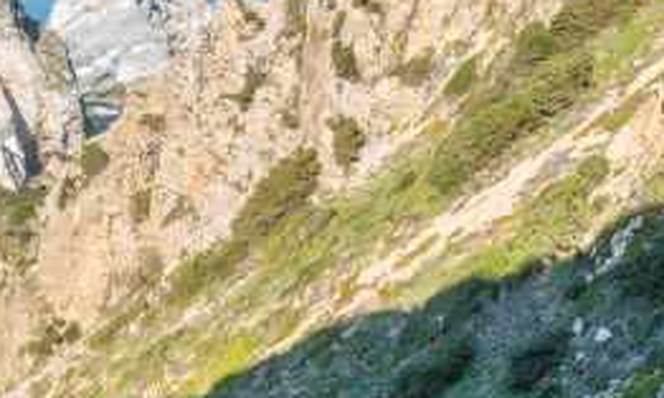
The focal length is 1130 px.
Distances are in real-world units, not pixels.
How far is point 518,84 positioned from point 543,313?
1722cm

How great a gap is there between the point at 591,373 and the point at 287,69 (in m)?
41.3

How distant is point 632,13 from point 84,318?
1525 inches

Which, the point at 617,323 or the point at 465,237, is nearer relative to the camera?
the point at 617,323

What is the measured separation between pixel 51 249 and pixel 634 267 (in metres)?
51.7

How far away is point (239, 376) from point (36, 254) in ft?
123

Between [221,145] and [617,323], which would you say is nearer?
[617,323]

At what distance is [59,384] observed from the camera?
2321 inches

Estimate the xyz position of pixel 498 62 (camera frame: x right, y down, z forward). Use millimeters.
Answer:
(6735, -5583, 48847)

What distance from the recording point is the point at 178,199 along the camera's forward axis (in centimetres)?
6558

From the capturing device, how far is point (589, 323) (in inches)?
1058

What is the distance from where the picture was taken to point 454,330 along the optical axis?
107 ft

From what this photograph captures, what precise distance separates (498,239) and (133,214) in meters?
37.2

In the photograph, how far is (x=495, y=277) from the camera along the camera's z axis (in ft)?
108

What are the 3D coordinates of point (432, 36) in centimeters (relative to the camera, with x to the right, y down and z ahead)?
(475, -784, 5732)

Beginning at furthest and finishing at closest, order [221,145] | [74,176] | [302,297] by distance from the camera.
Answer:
[74,176] > [221,145] > [302,297]

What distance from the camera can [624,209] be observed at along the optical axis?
98.5ft

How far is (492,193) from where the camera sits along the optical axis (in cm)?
3879

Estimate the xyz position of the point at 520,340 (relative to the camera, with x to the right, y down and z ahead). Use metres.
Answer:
(4.70, 3.60, 29.18)

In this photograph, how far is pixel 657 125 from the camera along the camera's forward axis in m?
31.7

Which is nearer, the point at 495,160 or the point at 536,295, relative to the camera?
the point at 536,295

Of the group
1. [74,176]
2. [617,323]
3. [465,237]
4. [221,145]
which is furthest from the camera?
[74,176]

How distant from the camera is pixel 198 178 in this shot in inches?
2543
